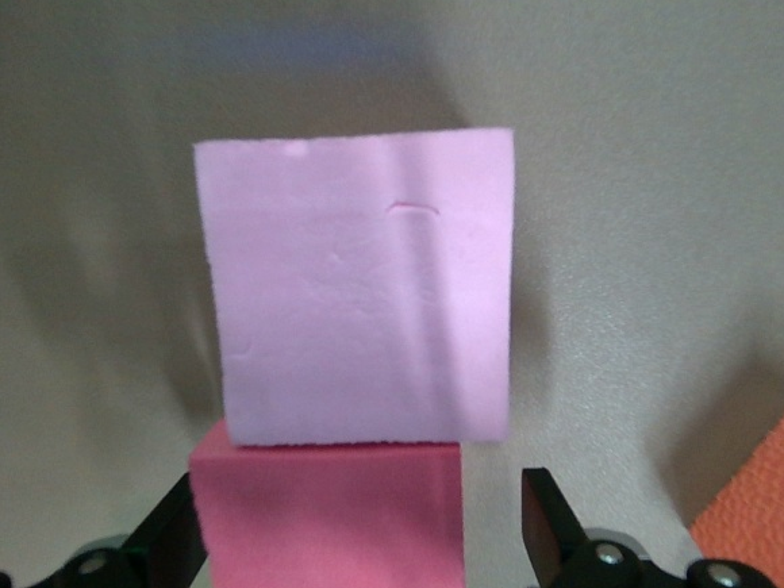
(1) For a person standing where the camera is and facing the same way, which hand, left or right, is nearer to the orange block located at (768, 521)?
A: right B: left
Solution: A
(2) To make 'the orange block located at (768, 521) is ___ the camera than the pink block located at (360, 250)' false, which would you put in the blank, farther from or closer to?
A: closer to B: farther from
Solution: A
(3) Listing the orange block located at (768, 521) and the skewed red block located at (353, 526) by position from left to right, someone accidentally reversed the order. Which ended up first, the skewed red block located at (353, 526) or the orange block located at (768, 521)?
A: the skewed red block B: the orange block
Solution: B
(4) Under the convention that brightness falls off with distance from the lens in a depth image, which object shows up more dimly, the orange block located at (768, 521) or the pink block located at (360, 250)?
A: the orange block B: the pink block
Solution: A
